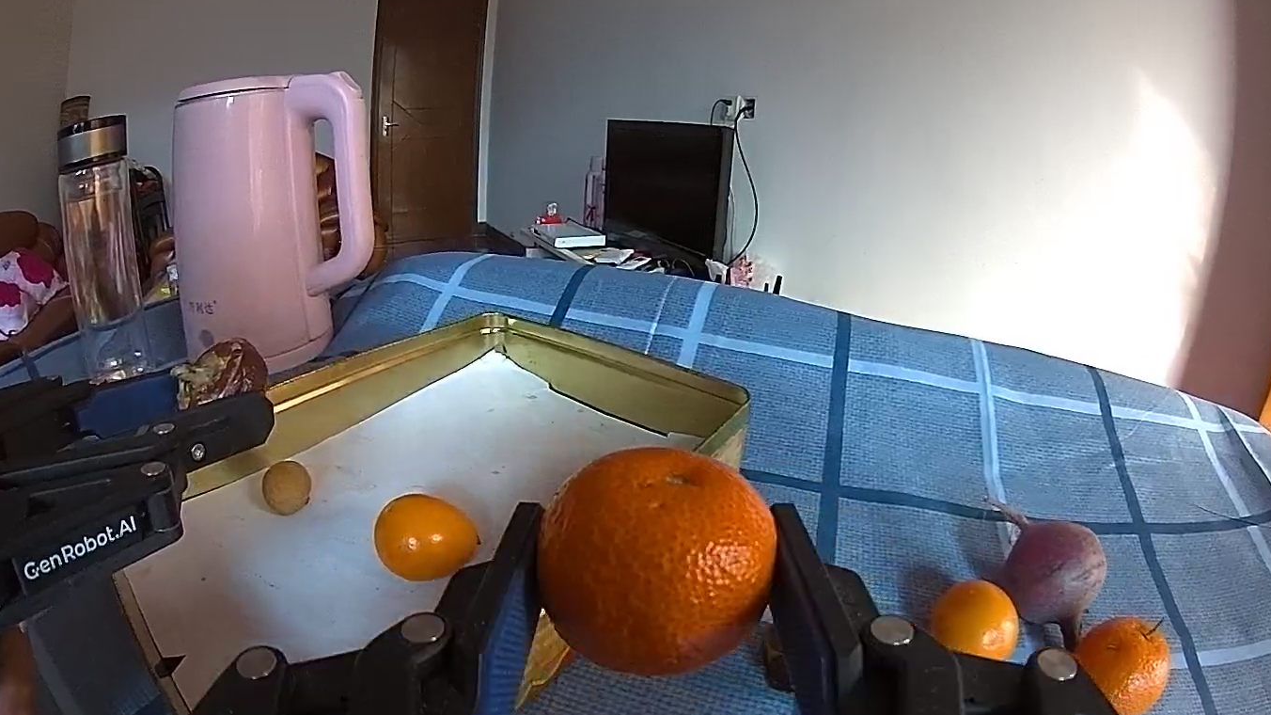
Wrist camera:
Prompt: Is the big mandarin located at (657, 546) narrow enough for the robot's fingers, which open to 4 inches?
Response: Yes

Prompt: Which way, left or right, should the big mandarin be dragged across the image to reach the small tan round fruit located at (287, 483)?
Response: left

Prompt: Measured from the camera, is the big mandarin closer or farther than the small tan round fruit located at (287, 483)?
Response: closer

